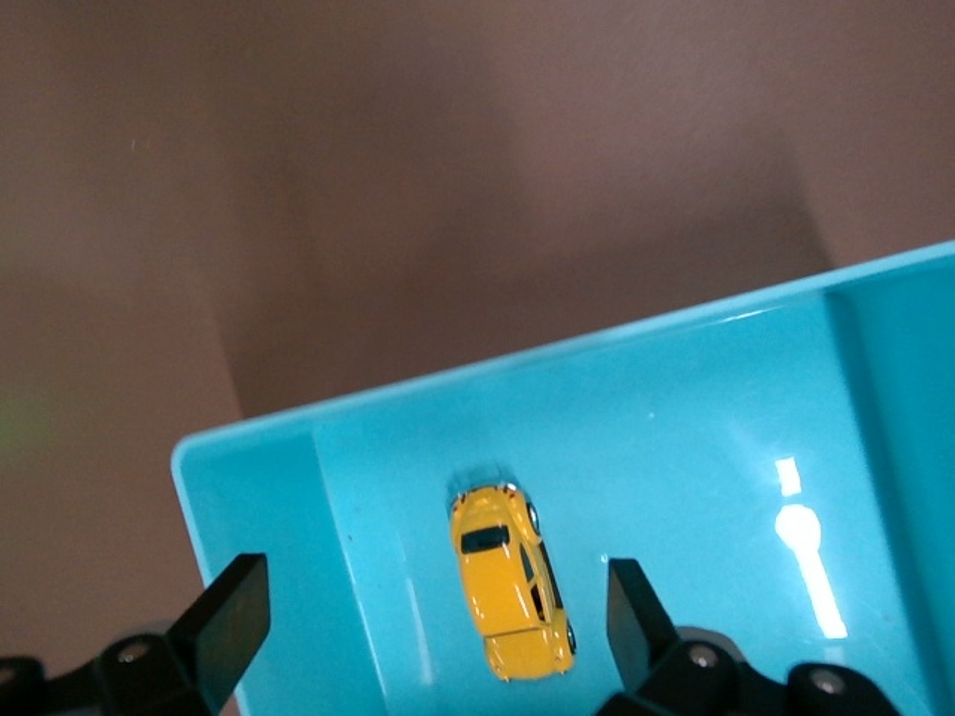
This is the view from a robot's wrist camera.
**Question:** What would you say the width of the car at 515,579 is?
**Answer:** The car at 515,579 is roughly 0.048m across.

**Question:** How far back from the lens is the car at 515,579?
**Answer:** The distance between the lens and the car at 515,579 is 0.293m.

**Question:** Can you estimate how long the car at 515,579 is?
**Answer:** The span of the car at 515,579 along its longest direction is 0.107m.

